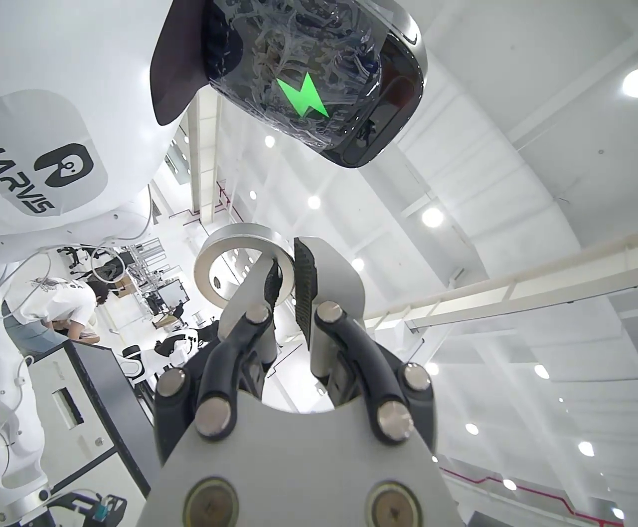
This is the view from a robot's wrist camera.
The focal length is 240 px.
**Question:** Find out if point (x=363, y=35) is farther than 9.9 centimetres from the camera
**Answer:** Yes

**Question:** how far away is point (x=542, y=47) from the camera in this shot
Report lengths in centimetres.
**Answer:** About 178.6 centimetres

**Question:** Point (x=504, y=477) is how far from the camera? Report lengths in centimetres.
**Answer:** About 440.1 centimetres

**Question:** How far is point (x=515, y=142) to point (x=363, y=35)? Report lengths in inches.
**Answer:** About 120.9 inches

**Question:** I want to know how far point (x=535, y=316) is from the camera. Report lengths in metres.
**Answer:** About 2.761 metres

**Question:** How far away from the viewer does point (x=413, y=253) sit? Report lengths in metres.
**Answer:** About 3.644 metres

